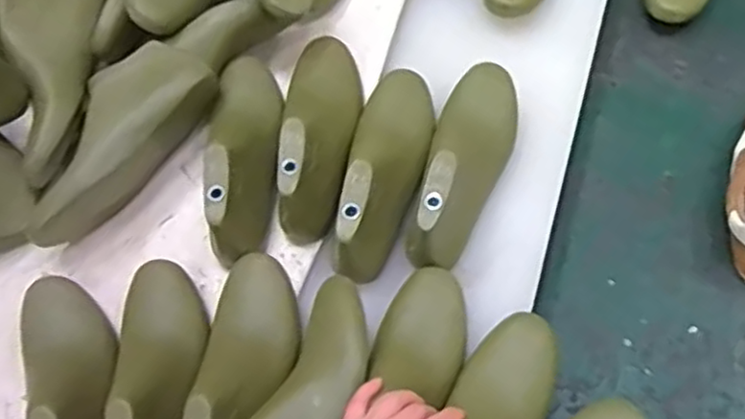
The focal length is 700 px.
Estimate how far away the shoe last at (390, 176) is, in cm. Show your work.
Edges: (413, 71), (349, 278)
True span ≈ 21.5 cm
Apparent span = √((413 − 349)² + (278 − 71)²) = 217 px
Distance from the camera = focal length × true span ÷ apparent span = 700 × 21.5 ÷ 217 = 69.4 cm
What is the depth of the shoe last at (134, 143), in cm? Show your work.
Edges: (192, 51), (29, 240)
True span ≈ 25.8 cm
Apparent span = √((192 − 29)² + (240 − 51)²) = 250 px
Distance from the camera = focal length × true span ÷ apparent span = 700 × 25.8 ÷ 250 = 72.2 cm
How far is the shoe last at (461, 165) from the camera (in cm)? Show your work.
Edges: (497, 65), (436, 266)
True span ≈ 20.9 cm
Apparent span = √((497 − 436)² + (266 − 65)²) = 210 px
Distance from the camera = focal length × true span ÷ apparent span = 700 × 20.9 ÷ 210 = 69.7 cm
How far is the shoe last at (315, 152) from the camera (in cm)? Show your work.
Edges: (341, 41), (287, 237)
True span ≈ 20.9 cm
Apparent span = √((341 − 287)² + (237 − 41)²) = 203 px
Distance from the camera = focal length × true span ÷ apparent span = 700 × 20.9 ÷ 203 = 72.1 cm
